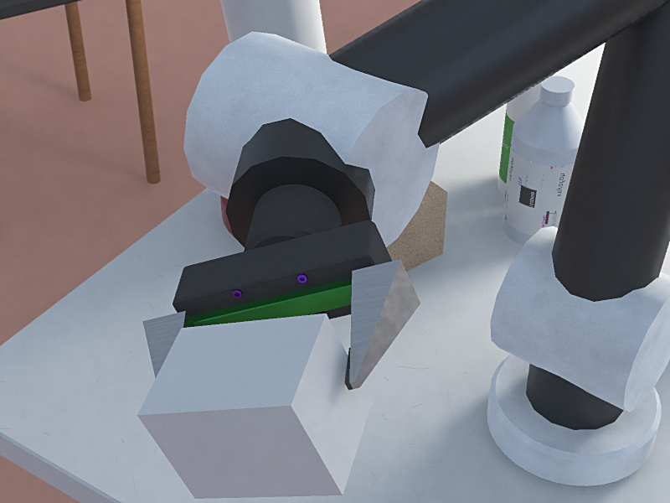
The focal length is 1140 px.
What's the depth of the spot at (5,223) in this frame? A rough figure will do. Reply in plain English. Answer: The scene depth at the spot at (5,223) is 88 inches.
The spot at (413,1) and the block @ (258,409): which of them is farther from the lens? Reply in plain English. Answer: Out of the spot at (413,1) and the block @ (258,409), the one further from the camera is the spot at (413,1).
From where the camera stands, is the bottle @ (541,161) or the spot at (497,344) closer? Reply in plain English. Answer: Between the bottle @ (541,161) and the spot at (497,344), the one more in the foreground is the spot at (497,344).
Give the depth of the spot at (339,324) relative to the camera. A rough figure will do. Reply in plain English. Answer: The spot at (339,324) appears at a camera distance of 40 inches.
